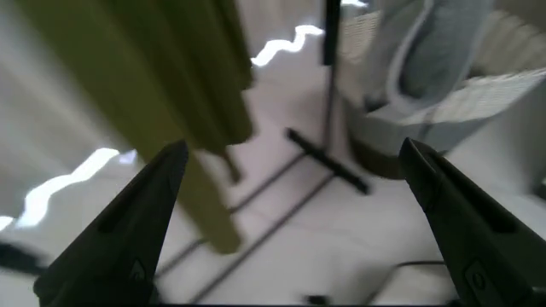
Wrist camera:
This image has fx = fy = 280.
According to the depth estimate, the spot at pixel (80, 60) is 21.7 cm from the camera.
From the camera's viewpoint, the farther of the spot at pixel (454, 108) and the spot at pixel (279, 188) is the spot at pixel (279, 188).
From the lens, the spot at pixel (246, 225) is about 93.4 cm away.
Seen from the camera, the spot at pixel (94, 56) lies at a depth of 22.1 cm.
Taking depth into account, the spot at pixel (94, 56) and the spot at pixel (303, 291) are 79.2 cm apart.
